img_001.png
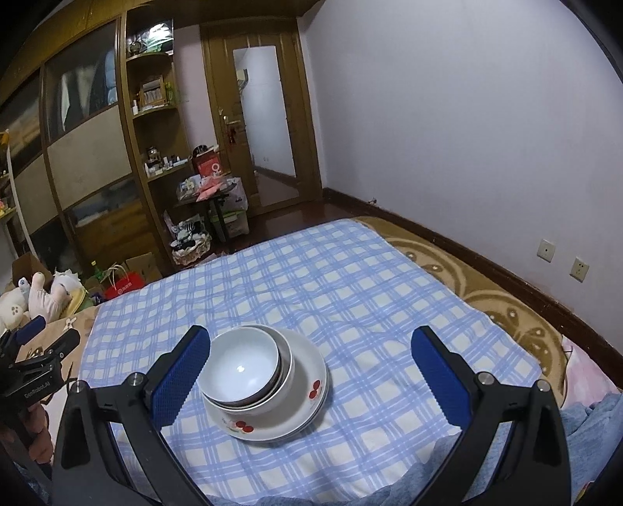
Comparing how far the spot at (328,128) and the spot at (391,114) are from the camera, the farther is the spot at (328,128).
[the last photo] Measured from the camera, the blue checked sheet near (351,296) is 0.46 m away.
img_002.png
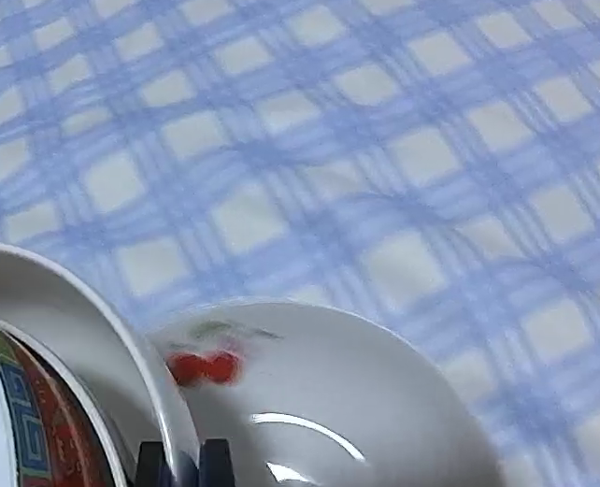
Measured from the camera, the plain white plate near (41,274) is 0.14 m away.
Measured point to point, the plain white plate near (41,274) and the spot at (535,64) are 0.30 m apart.
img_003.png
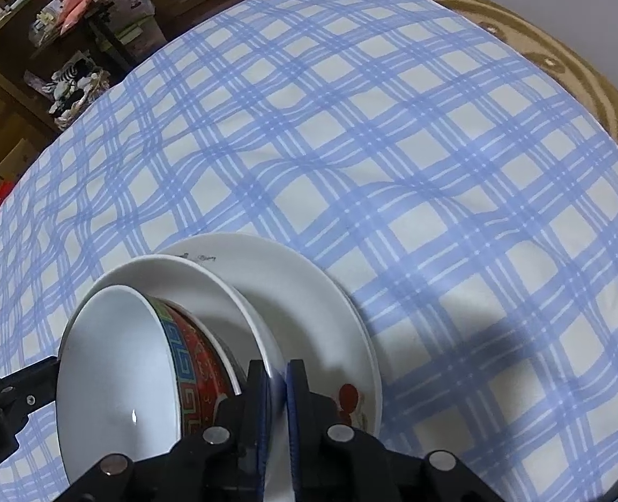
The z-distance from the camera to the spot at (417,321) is 0.17 m.
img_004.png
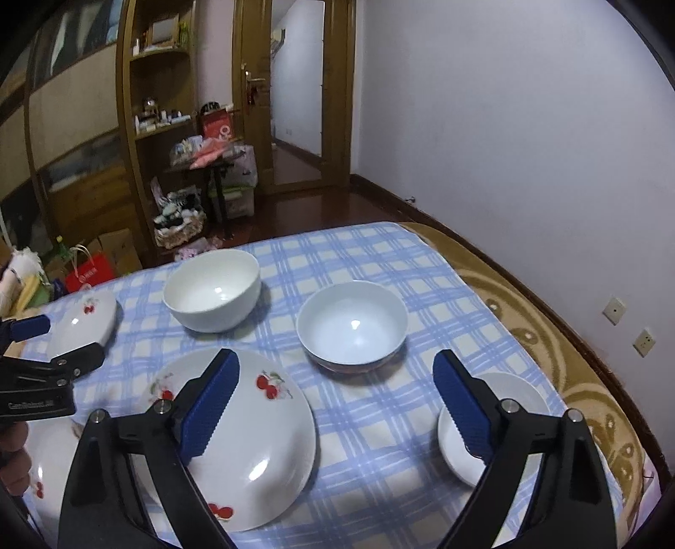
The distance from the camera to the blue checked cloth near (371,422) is 0.22 m.
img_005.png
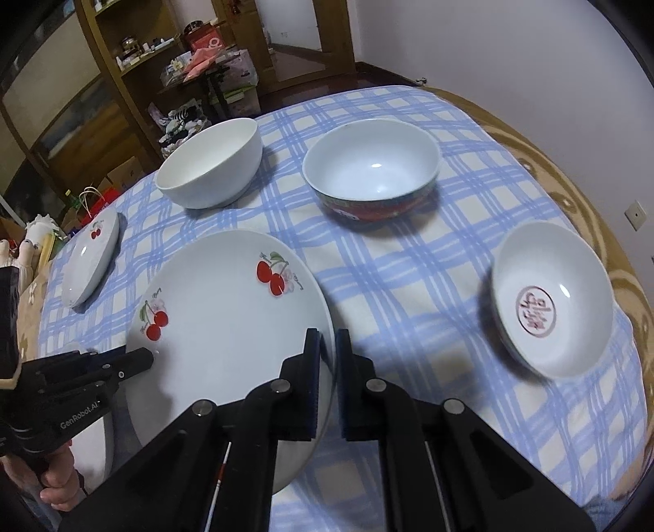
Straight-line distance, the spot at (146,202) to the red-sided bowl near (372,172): 0.34 m.
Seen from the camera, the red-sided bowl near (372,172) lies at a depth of 0.23 m.
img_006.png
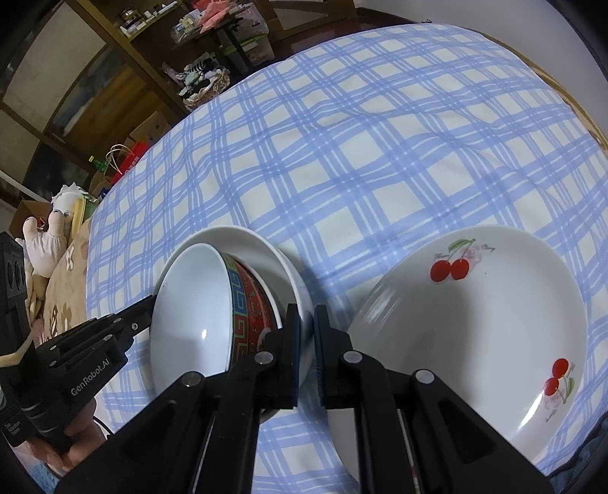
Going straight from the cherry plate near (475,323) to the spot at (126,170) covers 1.08 m.
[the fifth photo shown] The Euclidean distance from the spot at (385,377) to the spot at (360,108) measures 0.35 m.
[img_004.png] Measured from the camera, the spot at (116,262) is 0.86 m away.
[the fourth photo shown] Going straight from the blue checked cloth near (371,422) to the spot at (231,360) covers 0.18 m.
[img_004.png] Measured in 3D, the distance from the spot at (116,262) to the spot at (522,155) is 1.82 m.
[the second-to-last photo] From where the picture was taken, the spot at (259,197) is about 0.26 m away.
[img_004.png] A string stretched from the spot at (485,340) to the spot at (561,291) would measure 0.89 m.
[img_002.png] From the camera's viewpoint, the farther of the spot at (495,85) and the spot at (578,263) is the spot at (495,85).
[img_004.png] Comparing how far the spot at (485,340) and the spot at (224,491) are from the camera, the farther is the spot at (485,340).
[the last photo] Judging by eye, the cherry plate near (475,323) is 0.12 m from the camera.
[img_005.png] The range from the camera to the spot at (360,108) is 0.32 m.
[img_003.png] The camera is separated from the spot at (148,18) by 1.10 m.
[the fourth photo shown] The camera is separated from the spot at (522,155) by 0.79 m.
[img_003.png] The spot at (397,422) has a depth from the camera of 0.16 m.
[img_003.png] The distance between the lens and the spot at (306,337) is 0.17 m.
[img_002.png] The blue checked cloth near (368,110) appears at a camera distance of 0.30 m.
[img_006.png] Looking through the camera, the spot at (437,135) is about 0.16 m away.
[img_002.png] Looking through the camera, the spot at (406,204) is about 0.27 m away.
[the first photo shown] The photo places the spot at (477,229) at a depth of 1.05 m.
